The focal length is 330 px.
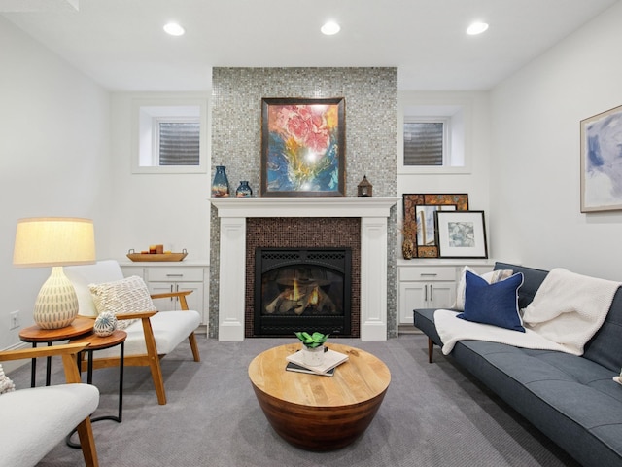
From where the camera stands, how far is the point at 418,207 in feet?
13.2

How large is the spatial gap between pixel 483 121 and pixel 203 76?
330 cm

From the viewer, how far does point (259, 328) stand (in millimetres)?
3412

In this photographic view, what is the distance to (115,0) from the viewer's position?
7.88ft

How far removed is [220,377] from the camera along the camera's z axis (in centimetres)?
254

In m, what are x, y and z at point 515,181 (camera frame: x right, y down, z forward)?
(2.16, -0.55, 3.52)

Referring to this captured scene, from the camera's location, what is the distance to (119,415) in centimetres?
199

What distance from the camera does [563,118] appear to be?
285cm

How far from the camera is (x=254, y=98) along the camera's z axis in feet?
11.3

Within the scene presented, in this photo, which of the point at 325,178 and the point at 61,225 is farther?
the point at 325,178

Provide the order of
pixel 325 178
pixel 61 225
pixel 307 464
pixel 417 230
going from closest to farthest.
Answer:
pixel 307 464, pixel 61 225, pixel 325 178, pixel 417 230

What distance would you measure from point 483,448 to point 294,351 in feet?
3.79

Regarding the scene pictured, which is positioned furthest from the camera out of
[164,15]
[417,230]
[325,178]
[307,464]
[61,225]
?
[417,230]

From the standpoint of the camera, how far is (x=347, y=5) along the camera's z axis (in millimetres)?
2453

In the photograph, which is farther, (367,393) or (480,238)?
(480,238)

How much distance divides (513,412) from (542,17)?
9.43 ft

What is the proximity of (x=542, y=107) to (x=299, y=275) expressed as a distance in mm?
2816

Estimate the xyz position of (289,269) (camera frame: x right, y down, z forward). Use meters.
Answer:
(-0.23, 0.38, 3.48)

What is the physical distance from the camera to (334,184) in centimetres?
340

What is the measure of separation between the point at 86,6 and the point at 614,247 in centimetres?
424

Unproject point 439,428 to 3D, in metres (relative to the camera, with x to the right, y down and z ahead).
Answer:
(0.74, 1.12, 1.91)

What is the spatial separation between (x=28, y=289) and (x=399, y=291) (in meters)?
3.45
